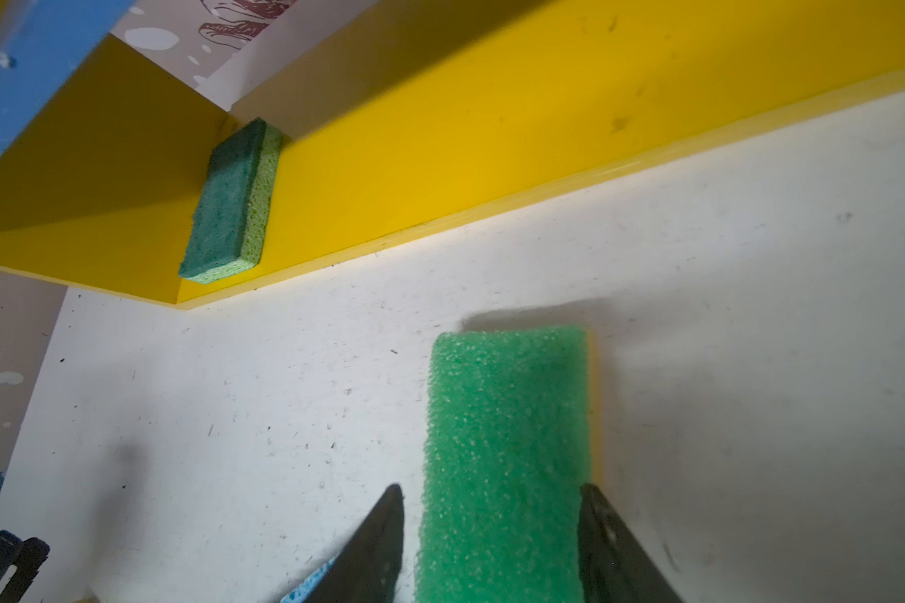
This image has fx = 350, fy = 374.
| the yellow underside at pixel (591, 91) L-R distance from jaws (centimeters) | 5 right |
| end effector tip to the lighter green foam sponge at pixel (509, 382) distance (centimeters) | 5 |
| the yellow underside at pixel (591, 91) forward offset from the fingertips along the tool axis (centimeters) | 12 |
